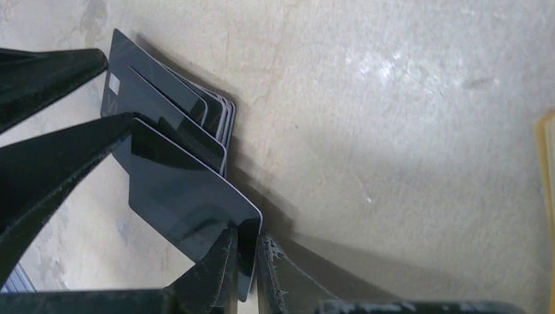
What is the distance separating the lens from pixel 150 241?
0.707 feet

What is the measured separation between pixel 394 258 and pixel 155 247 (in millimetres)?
146

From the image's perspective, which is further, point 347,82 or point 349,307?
point 347,82

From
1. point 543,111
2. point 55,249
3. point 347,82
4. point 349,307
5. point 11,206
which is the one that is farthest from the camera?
point 55,249

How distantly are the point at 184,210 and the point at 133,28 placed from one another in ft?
0.348

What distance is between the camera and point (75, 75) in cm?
14.6

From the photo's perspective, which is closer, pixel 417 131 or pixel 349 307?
pixel 349 307

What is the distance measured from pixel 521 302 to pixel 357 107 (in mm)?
70

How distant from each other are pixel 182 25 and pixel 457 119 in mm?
128

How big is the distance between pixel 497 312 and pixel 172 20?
0.179 metres

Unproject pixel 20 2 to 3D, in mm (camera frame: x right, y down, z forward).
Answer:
(-226, -136, 316)

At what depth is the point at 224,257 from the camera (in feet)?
0.344

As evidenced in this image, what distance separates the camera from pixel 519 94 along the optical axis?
9.3 centimetres

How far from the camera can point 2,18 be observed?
1.162 ft

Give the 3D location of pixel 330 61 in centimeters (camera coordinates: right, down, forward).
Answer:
(1.7, -3.2, 12.6)

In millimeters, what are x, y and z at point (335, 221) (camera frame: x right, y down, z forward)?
(20, 23, 131)

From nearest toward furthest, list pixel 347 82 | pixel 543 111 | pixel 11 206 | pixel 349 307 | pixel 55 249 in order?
pixel 349 307 → pixel 543 111 → pixel 347 82 → pixel 11 206 → pixel 55 249

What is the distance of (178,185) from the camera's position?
169 mm

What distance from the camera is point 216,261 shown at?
0.101m

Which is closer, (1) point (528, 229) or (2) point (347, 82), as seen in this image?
(1) point (528, 229)

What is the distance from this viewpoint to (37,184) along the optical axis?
159 millimetres

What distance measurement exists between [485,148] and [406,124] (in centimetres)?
2.2

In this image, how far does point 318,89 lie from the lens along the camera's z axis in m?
0.130
